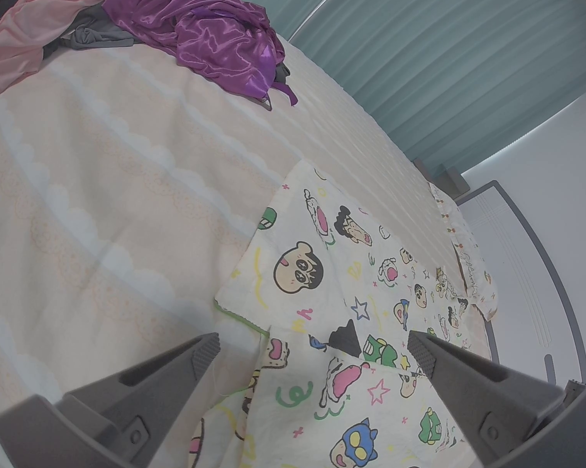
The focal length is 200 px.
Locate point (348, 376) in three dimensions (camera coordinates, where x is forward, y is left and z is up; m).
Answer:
(0.126, -0.040, -0.108)

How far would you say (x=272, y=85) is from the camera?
32.6 cm

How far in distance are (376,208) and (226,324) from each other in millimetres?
312

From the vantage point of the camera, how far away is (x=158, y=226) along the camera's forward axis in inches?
4.61

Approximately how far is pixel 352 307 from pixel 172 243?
0.165 m

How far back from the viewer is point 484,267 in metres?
0.621

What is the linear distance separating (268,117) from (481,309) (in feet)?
3.473

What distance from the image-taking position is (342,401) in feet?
0.371

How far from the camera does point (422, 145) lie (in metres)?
1.296

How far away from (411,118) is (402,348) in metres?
1.545

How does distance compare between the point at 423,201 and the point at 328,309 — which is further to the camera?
the point at 423,201

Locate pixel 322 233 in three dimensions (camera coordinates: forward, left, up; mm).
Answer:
(204, -30, 1)

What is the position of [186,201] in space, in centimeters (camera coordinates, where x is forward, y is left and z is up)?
(13.6, 7.7, 2.3)

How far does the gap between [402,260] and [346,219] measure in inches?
5.30

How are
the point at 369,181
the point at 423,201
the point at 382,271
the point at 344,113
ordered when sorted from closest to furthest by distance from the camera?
1. the point at 382,271
2. the point at 369,181
3. the point at 344,113
4. the point at 423,201

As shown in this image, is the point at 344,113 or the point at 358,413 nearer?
the point at 358,413

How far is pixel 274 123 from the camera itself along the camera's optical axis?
0.265 meters

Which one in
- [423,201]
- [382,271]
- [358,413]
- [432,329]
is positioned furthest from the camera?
[423,201]

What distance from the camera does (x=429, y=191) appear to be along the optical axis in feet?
3.175

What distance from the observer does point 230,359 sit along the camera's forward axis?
0.107 metres

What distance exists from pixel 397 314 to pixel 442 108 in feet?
5.161

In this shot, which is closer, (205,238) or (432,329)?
(205,238)

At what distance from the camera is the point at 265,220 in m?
0.172
